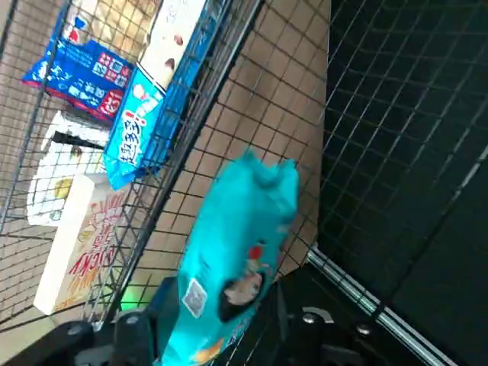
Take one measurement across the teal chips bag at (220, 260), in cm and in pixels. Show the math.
Actual size ~ 4.6 cm
Opposite edges: (185, 248), (272, 278)
Size in the image = sqrt((272 - 185)**2 + (278 - 248)**2) = 92 px
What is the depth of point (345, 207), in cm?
79.7
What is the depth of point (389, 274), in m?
0.75
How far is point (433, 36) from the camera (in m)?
0.47
